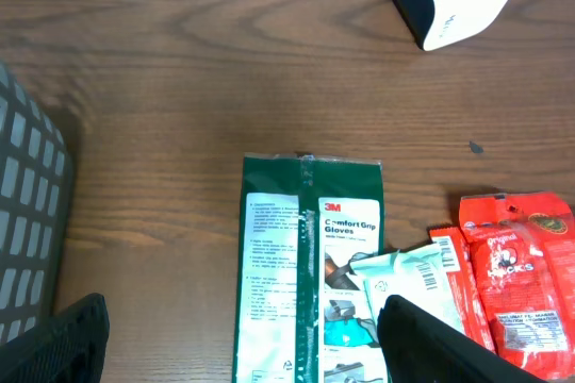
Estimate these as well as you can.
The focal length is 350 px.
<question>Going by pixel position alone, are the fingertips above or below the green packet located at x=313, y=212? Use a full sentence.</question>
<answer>In the photo, the fingertips are below the green packet located at x=313, y=212.</answer>
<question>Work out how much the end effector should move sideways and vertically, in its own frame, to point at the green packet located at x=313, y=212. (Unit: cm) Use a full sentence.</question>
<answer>Aligning the claw with the green packet located at x=313, y=212 in the gripper frame takes 6.9cm to the right and 9.0cm down.</answer>
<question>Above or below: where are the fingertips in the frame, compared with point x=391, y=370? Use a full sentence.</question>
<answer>In the frame, the fingertips are above point x=391, y=370.</answer>
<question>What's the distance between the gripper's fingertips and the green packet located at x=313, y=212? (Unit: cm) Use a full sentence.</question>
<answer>From the end effector fingertips to the green packet located at x=313, y=212 it is 24.3cm.</answer>
